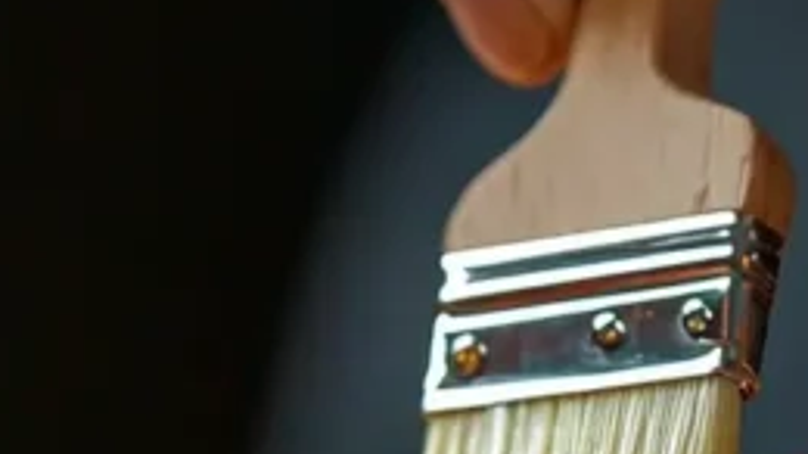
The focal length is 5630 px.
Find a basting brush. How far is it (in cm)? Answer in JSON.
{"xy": [607, 231], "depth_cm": 51.9}
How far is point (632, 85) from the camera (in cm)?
53.2
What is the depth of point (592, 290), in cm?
51.6
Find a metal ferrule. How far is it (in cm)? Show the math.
Location: (604, 312)
Edge pixels: (436, 343), (775, 278)
Size in pixels = sqrt((775 - 436)**2 + (343 - 278)**2) = 345 px
True size ~ 3.2 cm
Distance from the camera = focal length * true size / size in pixels = 5630 * 3.2 / 345 = 52.2 cm
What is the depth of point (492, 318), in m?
0.52
